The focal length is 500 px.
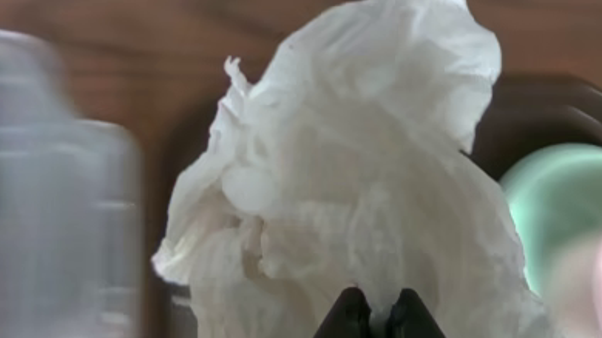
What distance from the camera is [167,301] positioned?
0.282 m

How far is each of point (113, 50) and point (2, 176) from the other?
0.095 meters

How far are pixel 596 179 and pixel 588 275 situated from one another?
83 millimetres

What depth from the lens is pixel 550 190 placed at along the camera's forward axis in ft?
0.863

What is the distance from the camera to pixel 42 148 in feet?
0.971

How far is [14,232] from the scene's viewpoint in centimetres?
28.7

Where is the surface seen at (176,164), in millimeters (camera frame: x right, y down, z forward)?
(-70, -3, 301)

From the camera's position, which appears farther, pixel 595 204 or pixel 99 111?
pixel 99 111

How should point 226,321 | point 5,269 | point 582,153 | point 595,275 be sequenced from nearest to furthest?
point 226,321 → point 595,275 → point 582,153 → point 5,269

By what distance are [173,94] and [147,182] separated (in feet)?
0.181

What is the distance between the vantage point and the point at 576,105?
0.304 meters

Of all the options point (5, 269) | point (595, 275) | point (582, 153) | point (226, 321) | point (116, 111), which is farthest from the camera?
point (116, 111)

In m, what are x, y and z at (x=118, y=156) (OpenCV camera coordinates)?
(-0.101, -0.008, 0.299)

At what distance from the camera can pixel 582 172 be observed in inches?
10.18

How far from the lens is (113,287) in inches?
10.95

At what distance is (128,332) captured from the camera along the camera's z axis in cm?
27.6

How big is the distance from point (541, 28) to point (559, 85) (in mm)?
44

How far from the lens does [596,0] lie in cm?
32.5

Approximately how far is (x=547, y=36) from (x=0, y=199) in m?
0.343

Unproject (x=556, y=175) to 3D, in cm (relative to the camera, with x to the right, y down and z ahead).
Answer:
(14.1, 0.4, 26.1)

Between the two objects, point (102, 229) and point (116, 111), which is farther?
point (116, 111)

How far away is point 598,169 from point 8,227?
316 millimetres
